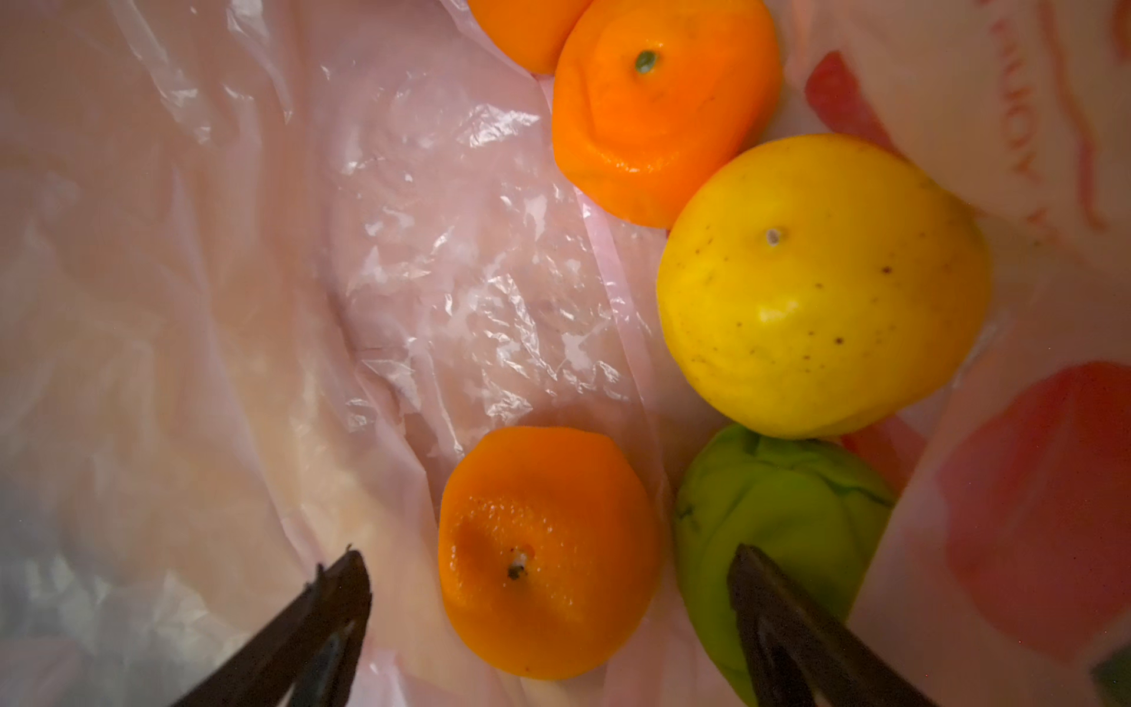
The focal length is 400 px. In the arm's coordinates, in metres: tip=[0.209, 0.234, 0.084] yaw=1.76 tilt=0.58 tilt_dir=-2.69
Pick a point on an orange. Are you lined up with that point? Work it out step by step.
Orange: at (546, 552)
Where the gripper would land: (570, 536)
Gap right in the picture ~ -0.007 m
Gap up in the picture ~ -0.005 m
Picture right, in the arm's axes = (cos(yaw), sin(yaw)) = (cos(1.76), sin(1.76)) = (-0.188, 0.982)
Picture up, in the arm's axes = (-sin(yaw), cos(yaw)) = (-0.982, -0.188)
Move = gap right * picture right + gap up * picture up = -0.007 * (-0.188, 0.982) + (-0.005) * (-0.982, -0.188) = (0.006, -0.006) m
Goal = tip + move = (0.209, 0.234) + (0.006, -0.006) = (0.215, 0.228) m
Distance to move = sqrt(0.006**2 + (-0.006)**2) = 0.008 m
Lined up (within 0.02 m)? 0.008 < 0.02, so yes
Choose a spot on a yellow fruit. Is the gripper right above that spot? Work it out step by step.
Yellow fruit: at (820, 281)
Where the gripper would land: (570, 536)
Gap right in the picture ~ 0.059 m
Gap up in the picture ~ 0.064 m
Picture right, in the arm's axes = (cos(yaw), sin(yaw)) = (cos(1.76), sin(1.76)) = (-0.188, 0.982)
Picture up, in the arm's axes = (-sin(yaw), cos(yaw)) = (-0.982, -0.188)
Move = gap right * picture right + gap up * picture up = 0.059 * (-0.188, 0.982) + 0.064 * (-0.982, -0.188) = (-0.074, 0.046) m
Goal = tip + move = (0.209, 0.234) + (-0.074, 0.046) = (0.135, 0.280) m
Distance to move = sqrt((-0.074)**2 + 0.046**2) = 0.087 m
Lined up (within 0.02 m)? 0.087 >= 0.02, so no
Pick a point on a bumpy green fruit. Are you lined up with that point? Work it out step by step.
Bumpy green fruit: at (790, 502)
Where the gripper would land: (570, 536)
Gap right in the picture ~ 0.059 m
Gap up in the picture ~ 0.013 m
Picture right, in the arm's axes = (cos(yaw), sin(yaw)) = (cos(1.76), sin(1.76)) = (-0.188, 0.982)
Picture up, in the arm's axes = (-sin(yaw), cos(yaw)) = (-0.982, -0.188)
Move = gap right * picture right + gap up * picture up = 0.059 * (-0.188, 0.982) + 0.013 * (-0.982, -0.188) = (-0.024, 0.055) m
Goal = tip + move = (0.209, 0.234) + (-0.024, 0.055) = (0.185, 0.289) m
Distance to move = sqrt((-0.024)**2 + 0.055**2) = 0.060 m
Lined up (within 0.02 m)? 0.060 >= 0.02, so no
